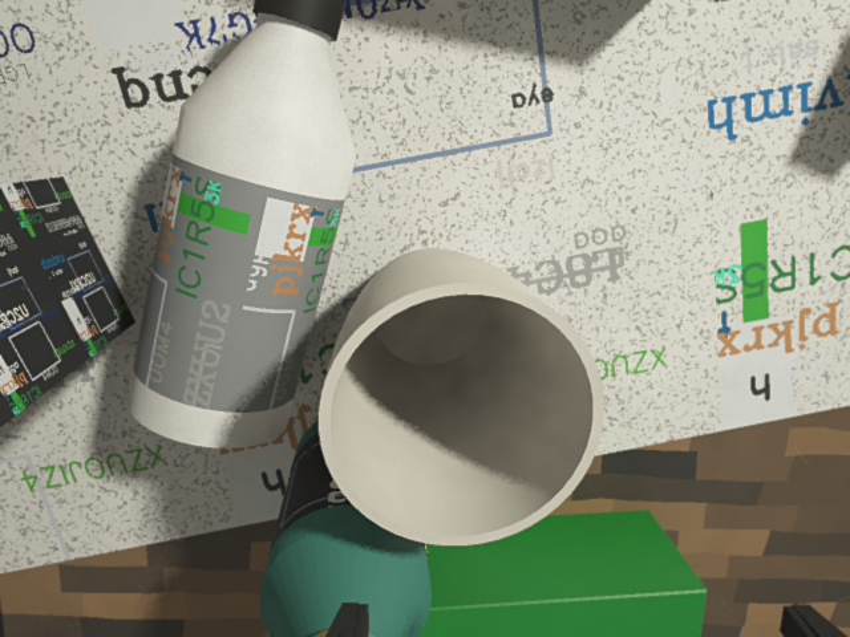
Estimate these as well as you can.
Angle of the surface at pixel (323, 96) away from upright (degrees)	35
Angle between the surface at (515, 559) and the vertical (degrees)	0
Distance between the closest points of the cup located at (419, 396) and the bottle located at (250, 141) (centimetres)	1.4
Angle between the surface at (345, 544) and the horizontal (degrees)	58
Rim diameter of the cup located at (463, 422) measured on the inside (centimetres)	7.4
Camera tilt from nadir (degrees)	17
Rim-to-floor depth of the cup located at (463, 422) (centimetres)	11.5
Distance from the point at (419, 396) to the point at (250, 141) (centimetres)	12.4
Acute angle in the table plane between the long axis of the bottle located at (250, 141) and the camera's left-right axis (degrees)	74
